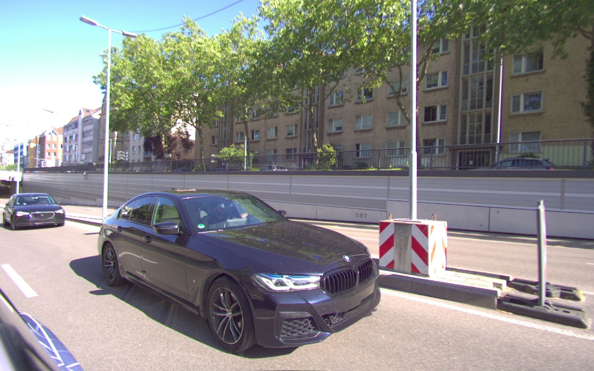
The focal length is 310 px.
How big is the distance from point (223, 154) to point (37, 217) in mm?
33304

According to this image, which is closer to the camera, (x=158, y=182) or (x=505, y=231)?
(x=505, y=231)

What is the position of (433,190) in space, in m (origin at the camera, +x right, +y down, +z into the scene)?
(5.85, 0.24, 12.78)

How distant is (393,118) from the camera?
2851 centimetres

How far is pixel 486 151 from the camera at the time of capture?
23302mm

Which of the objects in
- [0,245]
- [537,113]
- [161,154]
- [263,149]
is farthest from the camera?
[161,154]

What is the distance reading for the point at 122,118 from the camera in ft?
122

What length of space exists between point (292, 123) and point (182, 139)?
23655 millimetres

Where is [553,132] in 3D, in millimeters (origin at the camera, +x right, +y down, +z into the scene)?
(17616, -3392, 20796)

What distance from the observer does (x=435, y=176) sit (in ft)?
41.6

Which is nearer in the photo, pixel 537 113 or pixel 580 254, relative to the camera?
pixel 580 254

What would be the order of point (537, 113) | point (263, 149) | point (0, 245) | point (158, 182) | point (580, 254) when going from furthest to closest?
point (263, 149) > point (158, 182) > point (537, 113) > point (0, 245) > point (580, 254)

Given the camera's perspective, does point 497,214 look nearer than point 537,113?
Yes

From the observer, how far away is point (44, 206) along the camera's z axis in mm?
13214

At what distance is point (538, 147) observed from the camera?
2152 cm

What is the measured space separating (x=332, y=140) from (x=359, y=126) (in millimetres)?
3196

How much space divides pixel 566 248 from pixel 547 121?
54.3 feet

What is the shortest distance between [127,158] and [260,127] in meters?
31.6

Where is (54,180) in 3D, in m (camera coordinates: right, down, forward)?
(-42.94, -0.65, 55.65)

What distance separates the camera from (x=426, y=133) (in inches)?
1038

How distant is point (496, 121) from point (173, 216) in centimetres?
2485

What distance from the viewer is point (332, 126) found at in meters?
33.0

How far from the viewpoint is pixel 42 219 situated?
1303cm
